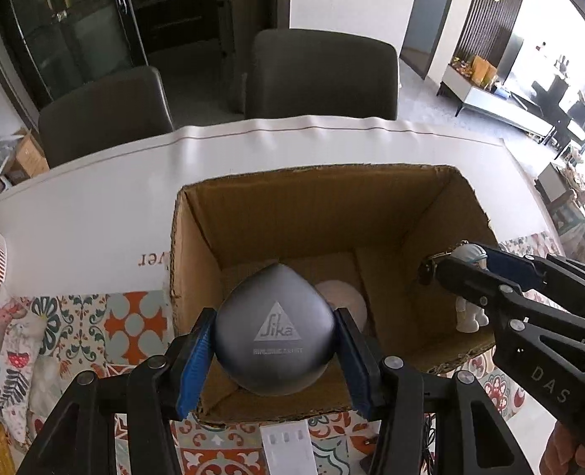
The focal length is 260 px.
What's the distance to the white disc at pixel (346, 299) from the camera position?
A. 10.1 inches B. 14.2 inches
A.
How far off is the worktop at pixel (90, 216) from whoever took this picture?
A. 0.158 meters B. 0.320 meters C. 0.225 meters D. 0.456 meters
B.
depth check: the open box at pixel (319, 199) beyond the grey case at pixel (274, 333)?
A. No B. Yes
B.
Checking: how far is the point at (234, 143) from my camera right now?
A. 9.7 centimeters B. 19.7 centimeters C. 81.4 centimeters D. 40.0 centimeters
D.
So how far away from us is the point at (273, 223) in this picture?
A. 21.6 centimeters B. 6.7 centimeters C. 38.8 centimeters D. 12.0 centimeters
A.
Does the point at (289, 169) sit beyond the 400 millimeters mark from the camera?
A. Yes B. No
B.
